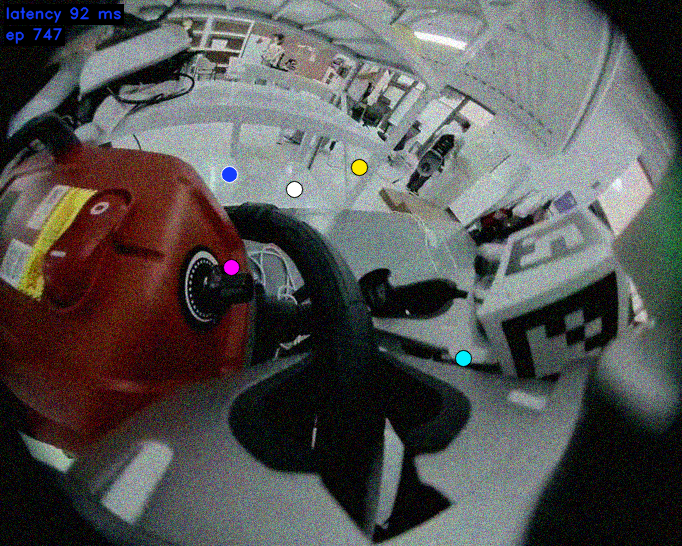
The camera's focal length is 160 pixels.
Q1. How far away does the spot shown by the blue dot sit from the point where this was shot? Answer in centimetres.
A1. 70.7 centimetres

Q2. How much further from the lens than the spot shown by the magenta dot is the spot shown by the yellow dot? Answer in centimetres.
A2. 195.0 centimetres

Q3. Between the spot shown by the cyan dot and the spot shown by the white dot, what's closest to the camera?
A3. the spot shown by the cyan dot

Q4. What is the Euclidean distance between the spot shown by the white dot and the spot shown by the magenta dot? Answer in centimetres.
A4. 94.4 centimetres

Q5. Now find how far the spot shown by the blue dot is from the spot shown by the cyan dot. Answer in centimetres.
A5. 113.0 centimetres

